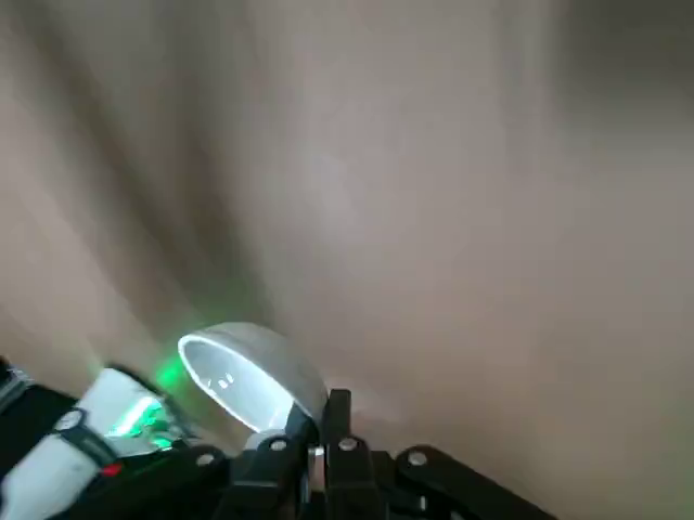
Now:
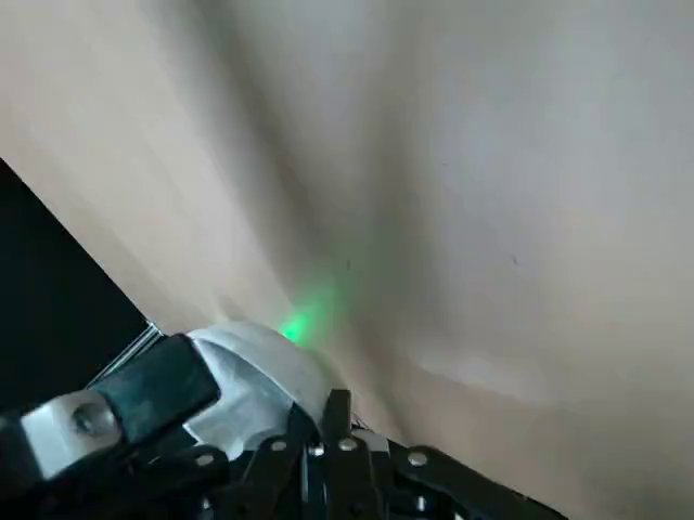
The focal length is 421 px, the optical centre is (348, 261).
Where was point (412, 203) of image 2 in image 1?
[267, 231]
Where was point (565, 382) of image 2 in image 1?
[422, 393]
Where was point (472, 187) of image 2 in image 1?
[314, 216]
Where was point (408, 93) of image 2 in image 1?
[247, 131]
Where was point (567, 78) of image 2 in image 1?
[369, 122]
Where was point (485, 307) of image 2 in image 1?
[345, 327]
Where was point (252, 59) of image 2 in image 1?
[103, 93]
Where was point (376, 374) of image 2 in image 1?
hidden
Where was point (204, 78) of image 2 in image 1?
[58, 109]
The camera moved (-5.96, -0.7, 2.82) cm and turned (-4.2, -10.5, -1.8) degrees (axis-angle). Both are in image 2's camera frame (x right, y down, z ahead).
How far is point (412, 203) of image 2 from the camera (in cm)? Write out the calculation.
Match in image 1: (267, 231)
Lens distortion: small
Corrected for the turn = (267, 231) rotated by (4.2, 10.5, 1.8) degrees = (346, 199)
Shift in x = 346 − 412 = -66 px
Pixels from centre = 346 − 348 = -2 px
Depth = (focal length × move right − pixels from centre × move ahead) ÷ shift = (421 × (-5.96) − (-2) × 2.82) ÷ (-66) = (-2509.16 − (-5.64)) ÷ (-66) = -2503.52 ÷ (-66) = 37.9 cm
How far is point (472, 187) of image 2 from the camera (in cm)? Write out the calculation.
Match in image 1: (314, 216)
Lens distortion: small
Corrected for the turn = (314, 216) rotated by (4.2, 10.5, 1.8) degrees = (393, 184)
Shift in x = 393 − 472 = -79 px
Pixels from centre = 393 − 348 = 45 px
Depth = (focal length × move right − pixels from centre × move ahead) ÷ shift = (421 × (-5.96) − 45 × 2.82) ÷ (-79) = (-2509.16 − 126.9) ÷ (-79) = -2636.06 ÷ (-79) = 33.4 cm
